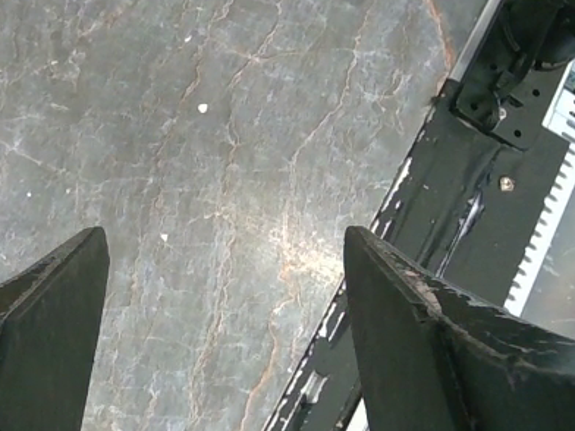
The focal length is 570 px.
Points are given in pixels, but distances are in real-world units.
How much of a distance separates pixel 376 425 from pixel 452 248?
1.094 feet

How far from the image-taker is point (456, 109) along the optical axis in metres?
0.449

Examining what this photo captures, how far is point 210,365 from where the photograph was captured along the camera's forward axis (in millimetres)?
389

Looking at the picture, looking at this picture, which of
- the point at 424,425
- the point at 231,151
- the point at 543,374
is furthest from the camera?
the point at 231,151

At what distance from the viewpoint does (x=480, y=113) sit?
0.451 metres

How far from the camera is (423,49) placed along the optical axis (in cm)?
46.0

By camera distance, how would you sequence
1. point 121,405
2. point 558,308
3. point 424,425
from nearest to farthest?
1. point 424,425
2. point 121,405
3. point 558,308

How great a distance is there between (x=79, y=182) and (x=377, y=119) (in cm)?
22.6

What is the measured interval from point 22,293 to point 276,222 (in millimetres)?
319

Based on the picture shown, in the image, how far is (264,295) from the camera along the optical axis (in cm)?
40.4

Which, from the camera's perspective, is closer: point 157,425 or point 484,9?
point 157,425

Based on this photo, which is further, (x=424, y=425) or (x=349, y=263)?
(x=349, y=263)

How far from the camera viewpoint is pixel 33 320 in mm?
91

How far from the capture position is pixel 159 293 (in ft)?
1.270

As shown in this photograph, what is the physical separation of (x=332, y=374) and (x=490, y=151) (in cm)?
20.9

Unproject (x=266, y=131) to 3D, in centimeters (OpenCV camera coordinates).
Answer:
(-1.6, -6.2, 42.0)

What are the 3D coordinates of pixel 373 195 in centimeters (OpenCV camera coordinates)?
(6.3, -1.5, 43.3)

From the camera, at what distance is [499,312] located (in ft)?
0.317

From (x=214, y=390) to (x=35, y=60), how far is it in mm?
261

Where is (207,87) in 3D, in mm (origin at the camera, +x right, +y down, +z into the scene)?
(-59, -95, 413)

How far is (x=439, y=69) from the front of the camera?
0.461 metres

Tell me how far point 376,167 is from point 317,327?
0.125m
